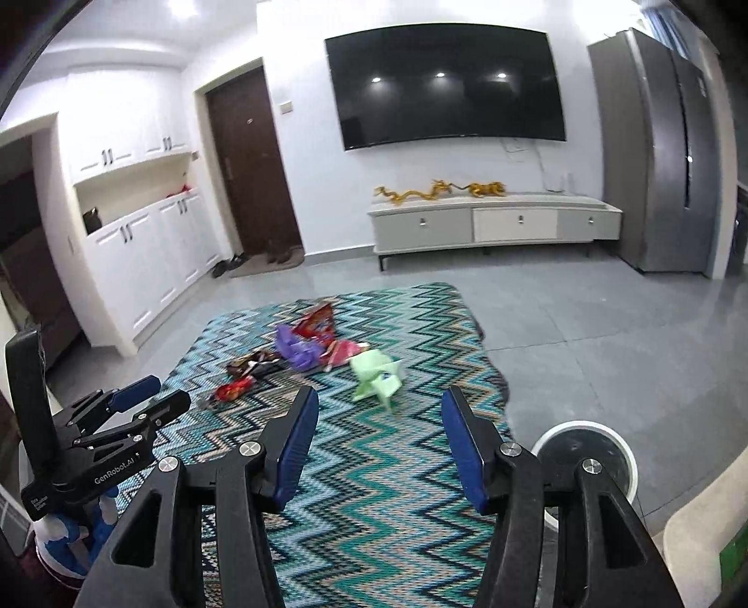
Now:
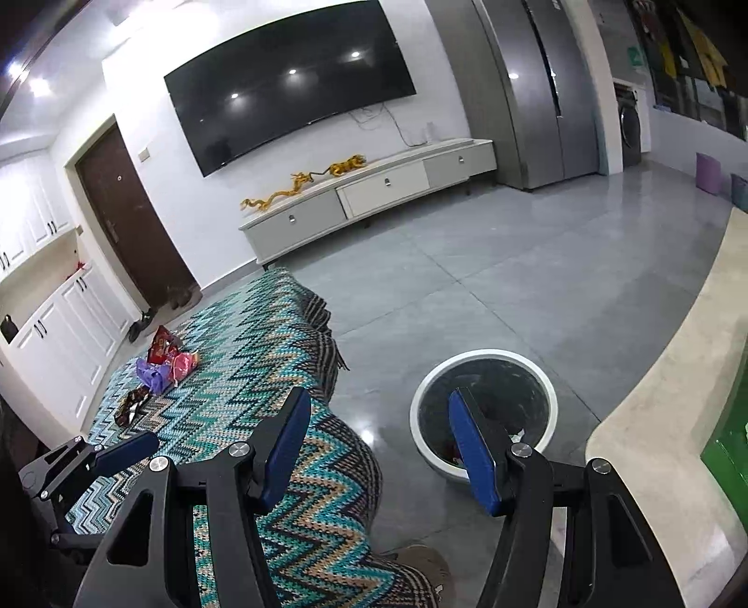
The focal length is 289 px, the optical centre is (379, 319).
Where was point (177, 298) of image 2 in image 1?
[276, 253]
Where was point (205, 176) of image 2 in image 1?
[346, 150]
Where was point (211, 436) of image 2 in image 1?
[391, 447]
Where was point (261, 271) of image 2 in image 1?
[373, 261]
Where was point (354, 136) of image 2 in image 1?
[499, 162]
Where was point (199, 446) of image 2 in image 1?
[374, 455]
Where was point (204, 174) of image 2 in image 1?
[346, 148]
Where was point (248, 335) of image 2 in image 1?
[429, 349]
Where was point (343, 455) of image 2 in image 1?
hidden
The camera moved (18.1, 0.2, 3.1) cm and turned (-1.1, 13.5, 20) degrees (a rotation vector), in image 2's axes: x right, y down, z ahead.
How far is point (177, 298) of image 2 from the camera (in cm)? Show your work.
Same point in image 1: (276, 253)
Lens distortion: too large to triangulate
Depth by eye ~ 210.4 cm
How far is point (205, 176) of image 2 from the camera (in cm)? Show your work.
Same point in image 1: (346, 150)
Lens distortion: too large to triangulate
Depth by eye ~ 147.4 cm
